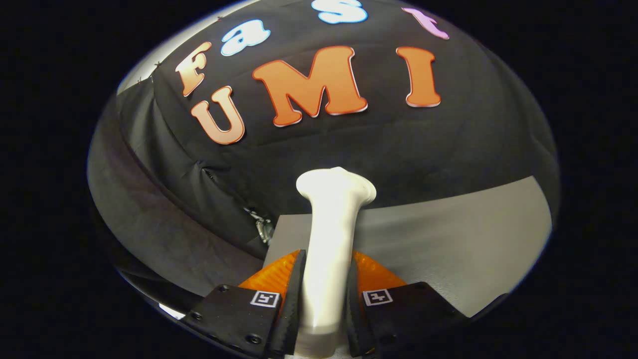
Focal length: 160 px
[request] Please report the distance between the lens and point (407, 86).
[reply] 47.1 cm from the camera.
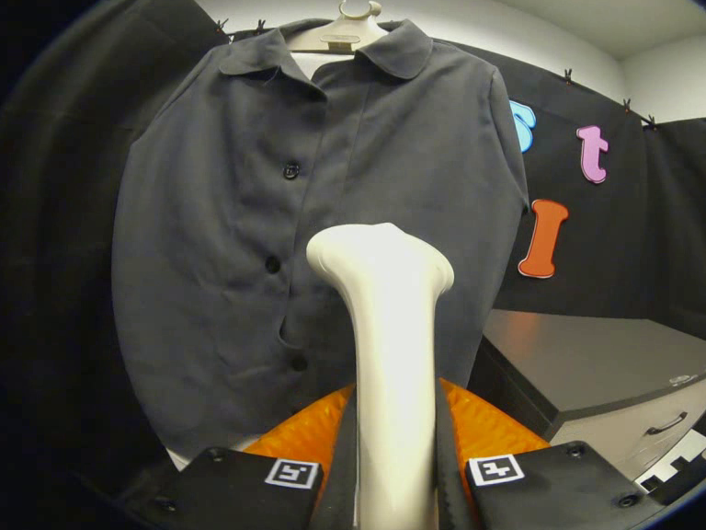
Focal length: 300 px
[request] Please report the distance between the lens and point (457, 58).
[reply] 28.4 cm from the camera.
